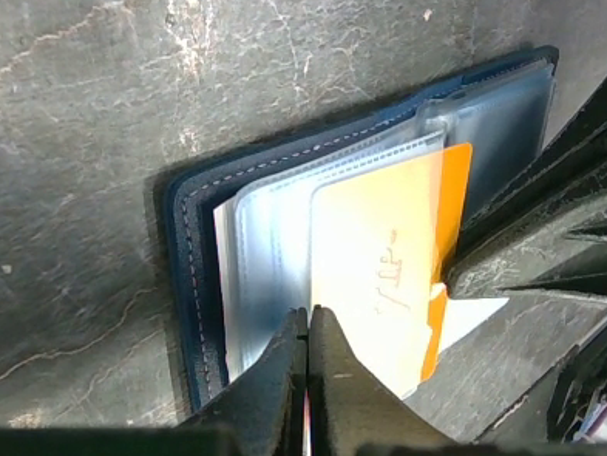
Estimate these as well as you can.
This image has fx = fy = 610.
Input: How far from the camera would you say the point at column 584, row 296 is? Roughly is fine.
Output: About 0.18m.
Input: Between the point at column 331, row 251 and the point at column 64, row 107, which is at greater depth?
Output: The point at column 331, row 251.
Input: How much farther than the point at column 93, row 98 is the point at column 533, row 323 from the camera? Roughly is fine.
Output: About 0.22m.
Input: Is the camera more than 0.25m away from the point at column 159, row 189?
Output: No.
